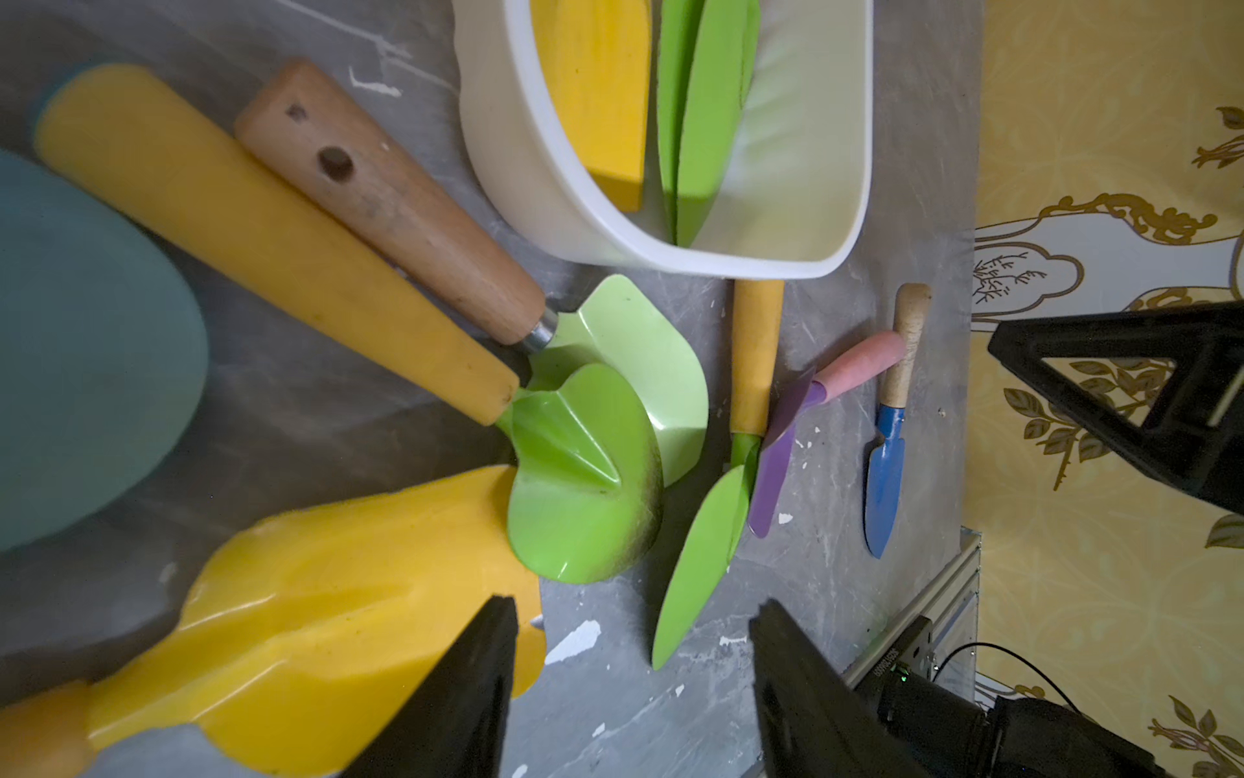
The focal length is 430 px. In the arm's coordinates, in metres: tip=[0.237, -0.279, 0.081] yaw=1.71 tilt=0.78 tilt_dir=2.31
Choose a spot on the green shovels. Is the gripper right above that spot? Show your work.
Green shovels: at (585, 484)
Going straight down, the gripper lands at: (521, 545)
Error right in the image: about 0.023 m
Error up in the image: about 0.014 m
Image right, in the arm's axes = (cos(yaw), sin(yaw)) = (cos(1.71), sin(1.71)) = (-0.139, 0.990)
Image up, in the arm's axes = (-sin(yaw), cos(yaw)) = (-0.990, -0.139)
Move = error right * image right + error up * image up = 0.023 * (-0.139, 0.990) + 0.014 * (-0.990, -0.139) = (-0.017, 0.021) m
Target = tip + move = (0.237, -0.279) + (-0.017, 0.021) = (0.220, -0.258) m
Distance to move = sqrt((-0.017)^2 + 0.021^2) = 0.027 m
Lined up (within 0.02 m)? 0.027 >= 0.02, so no
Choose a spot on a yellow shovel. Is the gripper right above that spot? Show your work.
Yellow shovel: at (322, 605)
Going straight down, the gripper lands at: (521, 545)
Error right in the image: about -0.049 m
Error up in the image: about -0.009 m
Image right, in the arm's axes = (cos(yaw), sin(yaw)) = (cos(1.71), sin(1.71)) = (-0.139, 0.990)
Image up, in the arm's axes = (-sin(yaw), cos(yaw)) = (-0.990, -0.139)
Move = error right * image right + error up * image up = -0.049 * (-0.139, 0.990) + (-0.009) * (-0.990, -0.139) = (0.016, -0.047) m
Target = tip + move = (0.237, -0.279) + (0.016, -0.047) = (0.253, -0.326) m
Distance to move = sqrt(0.016^2 + (-0.047)^2) = 0.050 m
Lined up (within 0.02 m)? 0.050 >= 0.02, so no
